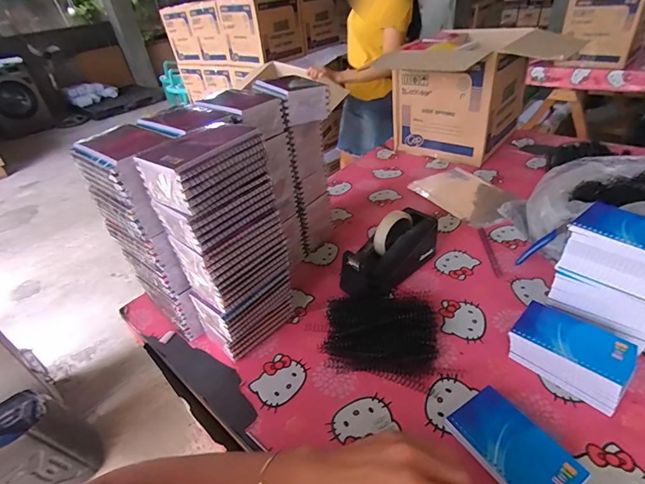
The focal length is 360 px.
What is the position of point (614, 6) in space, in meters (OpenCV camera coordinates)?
(1.345, -1.084, 1.660)

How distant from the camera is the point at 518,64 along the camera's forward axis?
3.345 feet

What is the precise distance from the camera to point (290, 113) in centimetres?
62.4

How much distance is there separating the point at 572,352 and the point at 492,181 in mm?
621

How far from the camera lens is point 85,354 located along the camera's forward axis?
1866 millimetres

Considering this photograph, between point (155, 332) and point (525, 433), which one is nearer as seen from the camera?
point (525, 433)

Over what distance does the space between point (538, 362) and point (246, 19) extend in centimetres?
211.4

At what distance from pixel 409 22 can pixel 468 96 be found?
79.3 centimetres

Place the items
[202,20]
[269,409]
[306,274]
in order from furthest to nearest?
1. [202,20]
2. [306,274]
3. [269,409]

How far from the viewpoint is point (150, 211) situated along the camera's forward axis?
481 mm

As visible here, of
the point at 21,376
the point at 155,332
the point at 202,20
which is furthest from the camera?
the point at 202,20

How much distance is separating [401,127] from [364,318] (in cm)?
80.0

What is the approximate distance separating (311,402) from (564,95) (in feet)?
7.45

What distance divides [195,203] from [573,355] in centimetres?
52.0

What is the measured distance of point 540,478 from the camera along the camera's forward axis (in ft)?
1.29

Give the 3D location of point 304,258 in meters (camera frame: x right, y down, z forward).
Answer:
(-0.040, 0.036, 0.793)

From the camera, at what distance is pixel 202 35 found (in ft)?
7.78

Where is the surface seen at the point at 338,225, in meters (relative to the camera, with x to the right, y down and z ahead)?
(0.039, -0.039, 0.870)

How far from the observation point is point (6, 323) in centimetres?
212.0

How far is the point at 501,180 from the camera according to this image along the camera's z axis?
39.40 inches

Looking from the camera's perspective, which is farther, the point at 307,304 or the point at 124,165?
the point at 307,304

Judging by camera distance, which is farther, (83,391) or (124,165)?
(83,391)

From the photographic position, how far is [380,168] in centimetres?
110.6
